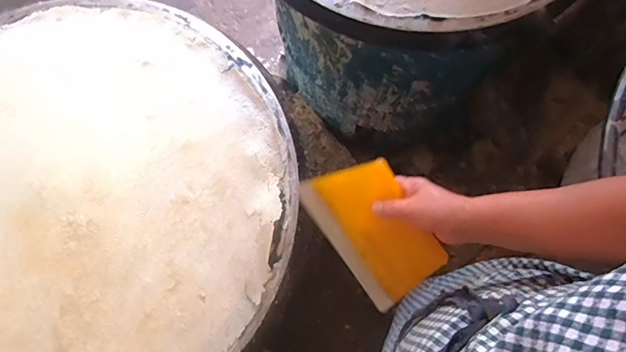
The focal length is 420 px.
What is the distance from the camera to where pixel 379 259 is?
548 millimetres

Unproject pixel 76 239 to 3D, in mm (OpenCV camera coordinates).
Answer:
(-311, 84, 554)

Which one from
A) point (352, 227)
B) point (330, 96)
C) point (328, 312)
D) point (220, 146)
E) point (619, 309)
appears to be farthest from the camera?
point (328, 312)

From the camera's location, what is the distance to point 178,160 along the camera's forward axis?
0.590m

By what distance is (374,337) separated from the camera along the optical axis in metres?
1.210

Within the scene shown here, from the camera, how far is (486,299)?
1.235 feet

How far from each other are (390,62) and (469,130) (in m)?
0.675

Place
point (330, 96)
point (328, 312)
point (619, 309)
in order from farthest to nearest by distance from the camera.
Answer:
point (328, 312)
point (330, 96)
point (619, 309)

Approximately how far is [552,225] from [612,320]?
17.4 centimetres

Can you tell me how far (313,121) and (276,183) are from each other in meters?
0.671

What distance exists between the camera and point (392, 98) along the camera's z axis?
3.100 ft

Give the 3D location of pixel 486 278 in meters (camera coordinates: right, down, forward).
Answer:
(0.213, 0.126, 0.518)

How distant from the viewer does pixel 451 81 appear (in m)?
0.881

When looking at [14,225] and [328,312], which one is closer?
[14,225]

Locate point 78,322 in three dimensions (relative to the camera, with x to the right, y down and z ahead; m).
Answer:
(-0.298, 0.186, 0.535)

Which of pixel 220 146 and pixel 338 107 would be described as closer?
pixel 220 146

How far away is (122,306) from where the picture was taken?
537mm

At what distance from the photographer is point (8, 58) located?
62.8 cm

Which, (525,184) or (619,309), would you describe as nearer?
(619,309)

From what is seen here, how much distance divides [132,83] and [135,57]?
0.041 m

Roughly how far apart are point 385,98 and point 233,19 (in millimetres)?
832

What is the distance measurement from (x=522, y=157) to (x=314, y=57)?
0.808m

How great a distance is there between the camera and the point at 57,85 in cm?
61.5
